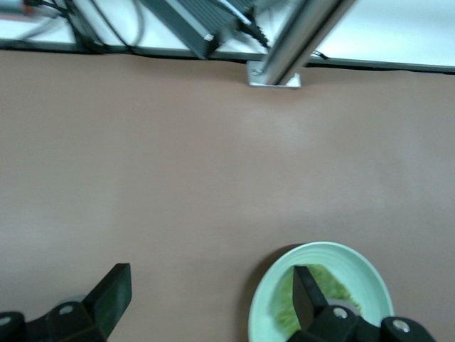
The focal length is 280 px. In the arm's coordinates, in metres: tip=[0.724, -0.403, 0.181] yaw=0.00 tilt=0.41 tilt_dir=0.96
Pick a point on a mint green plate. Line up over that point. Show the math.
Mint green plate: at (345, 263)
Where the gripper would land: (186, 260)
Gap right in the image: about 0.211 m
Gap up in the image: about -0.010 m
Image right, in the arm's axes = (cos(yaw), sin(yaw)) = (cos(0.00), sin(0.00)) = (1.000, 0.000)
Image up, in the arm's axes = (-sin(yaw), cos(yaw)) = (0.000, 1.000)
Move = gap right * image right + gap up * image up = 0.211 * (1.000, 0.000) + (-0.010) * (0.000, 1.000) = (0.211, -0.010) m
Target = tip + move = (0.724, -0.403) + (0.211, -0.010) = (0.935, -0.413) m
Distance to move = sqrt(0.211^2 + (-0.010)^2) = 0.211 m
Lined up before moving (within 0.02 m)? 0.211 >= 0.02, so no
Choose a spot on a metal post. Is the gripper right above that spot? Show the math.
Metal post: at (313, 18)
Where the gripper would land: (186, 260)
Gap right in the image: about 0.120 m
Gap up in the image: about 0.254 m
Image right, in the arm's axes = (cos(yaw), sin(yaw)) = (cos(0.00), sin(0.00)) = (1.000, 0.000)
Image up, in the arm's axes = (-sin(yaw), cos(yaw)) = (0.000, 1.000)
Move = gap right * image right + gap up * image up = 0.120 * (1.000, 0.000) + 0.254 * (0.000, 1.000) = (0.120, 0.254) m
Target = tip + move = (0.724, -0.403) + (0.120, 0.254) = (0.844, -0.149) m
Distance to move = sqrt(0.120^2 + 0.254^2) = 0.281 m
Lined up (within 0.02 m)? 0.281 >= 0.02, so no
